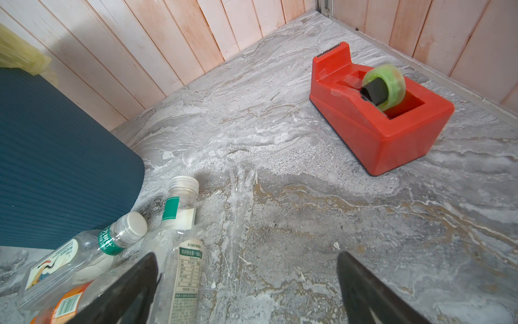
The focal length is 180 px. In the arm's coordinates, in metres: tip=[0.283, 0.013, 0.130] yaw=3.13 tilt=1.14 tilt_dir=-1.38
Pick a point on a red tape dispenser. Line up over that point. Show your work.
Red tape dispenser: pixel (378, 112)
Where the gripper would land: (292, 279)
Offset right in the picture: about 0.111 m
Offset up in the picture: about 0.112 m
Picture right, in the arm's axes = (cos(yaw), sin(yaw)) = (cos(3.13), sin(3.13)) = (-1.000, 0.012)
Picture up, in the arm's axes = (-sin(yaw), cos(yaw)) = (-0.012, -1.000)
Move = offset right * picture right + offset up * picture up = 0.111 * (-1.000, 0.012) + 0.112 * (-0.012, -1.000) = (-0.112, -0.111) m
Goal = tip + move = (0.283, 0.013) + (-0.112, -0.111) = (0.171, -0.098) m
Length of the move = sqrt((-0.112)^2 + (-0.111)^2) = 0.158 m
Already lined up (within 0.02 m)? 0.158 >= 0.02, so no
